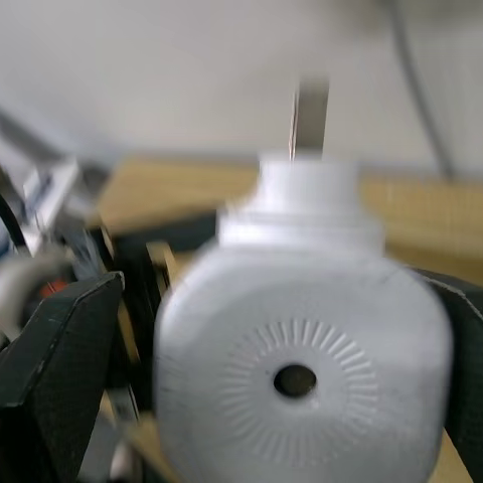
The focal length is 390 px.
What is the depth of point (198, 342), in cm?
7.6
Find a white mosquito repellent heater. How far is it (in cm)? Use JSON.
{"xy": [301, 371], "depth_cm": 7.8}
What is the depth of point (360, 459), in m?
0.078
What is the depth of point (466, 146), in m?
0.269
